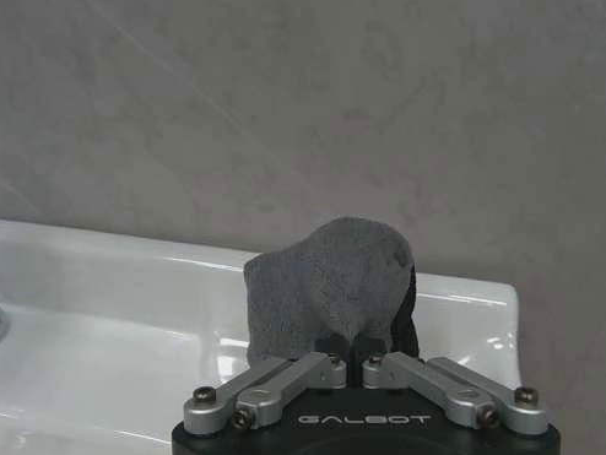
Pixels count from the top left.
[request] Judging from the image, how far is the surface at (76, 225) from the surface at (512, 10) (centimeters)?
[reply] 34.2
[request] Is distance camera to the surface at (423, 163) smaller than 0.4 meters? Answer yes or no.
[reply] Yes.
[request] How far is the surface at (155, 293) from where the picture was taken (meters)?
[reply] 0.369
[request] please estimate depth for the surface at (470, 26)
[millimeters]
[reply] 263
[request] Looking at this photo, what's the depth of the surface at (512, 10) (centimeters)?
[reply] 25.6
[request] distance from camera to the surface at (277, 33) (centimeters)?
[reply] 28.3
